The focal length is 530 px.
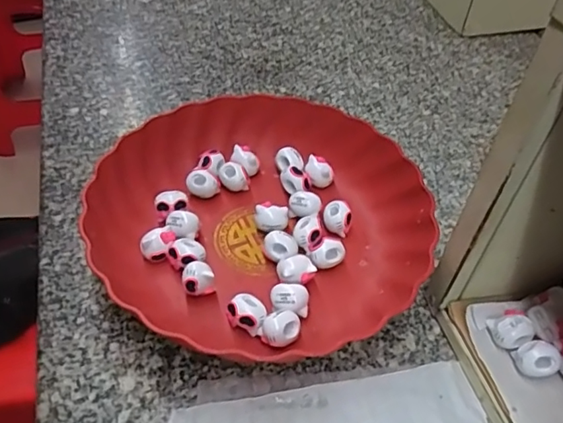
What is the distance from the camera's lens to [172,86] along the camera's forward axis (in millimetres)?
555

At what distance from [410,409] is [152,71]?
1.423ft

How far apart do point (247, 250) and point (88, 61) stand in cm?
32.4

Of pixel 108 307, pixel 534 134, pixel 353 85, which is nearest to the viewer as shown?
pixel 534 134

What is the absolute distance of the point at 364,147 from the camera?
1.448ft

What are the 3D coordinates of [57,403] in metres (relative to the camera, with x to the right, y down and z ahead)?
(-0.134, 0.115, 0.315)

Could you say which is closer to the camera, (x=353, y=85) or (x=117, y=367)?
(x=117, y=367)

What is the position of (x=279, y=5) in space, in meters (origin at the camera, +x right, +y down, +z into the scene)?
(-0.002, -0.275, 0.701)

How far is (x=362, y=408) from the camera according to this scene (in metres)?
0.317

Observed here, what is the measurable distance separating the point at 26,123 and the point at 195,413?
5.032ft

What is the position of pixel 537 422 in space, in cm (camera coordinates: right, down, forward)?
(14.9, 12.2, 30.5)

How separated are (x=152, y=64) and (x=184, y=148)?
190 millimetres

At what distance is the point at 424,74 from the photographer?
601 mm

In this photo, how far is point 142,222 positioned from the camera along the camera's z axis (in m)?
0.394

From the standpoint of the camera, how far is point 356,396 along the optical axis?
1.055ft

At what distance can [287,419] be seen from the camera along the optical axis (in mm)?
312

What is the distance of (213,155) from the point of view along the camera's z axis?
0.443 metres

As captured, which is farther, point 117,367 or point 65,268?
point 65,268

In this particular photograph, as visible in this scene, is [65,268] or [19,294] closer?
[65,268]

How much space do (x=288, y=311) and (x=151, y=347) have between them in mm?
92

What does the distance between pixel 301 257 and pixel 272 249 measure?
22mm

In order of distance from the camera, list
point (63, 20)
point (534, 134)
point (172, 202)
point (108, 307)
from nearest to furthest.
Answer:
point (534, 134), point (108, 307), point (172, 202), point (63, 20)

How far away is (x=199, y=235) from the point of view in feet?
1.311
